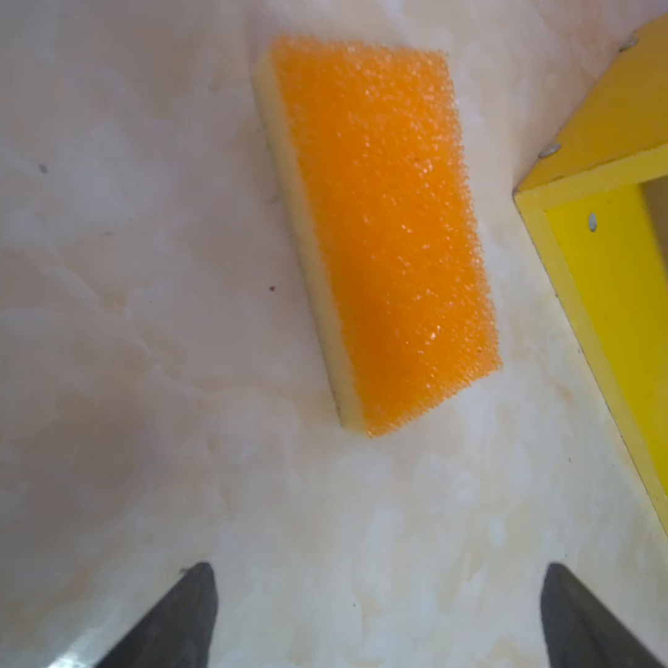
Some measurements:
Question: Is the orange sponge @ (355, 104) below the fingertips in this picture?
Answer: no

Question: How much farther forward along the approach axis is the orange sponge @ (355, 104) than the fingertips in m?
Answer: 0.087 m

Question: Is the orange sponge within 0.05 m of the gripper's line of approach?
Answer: no

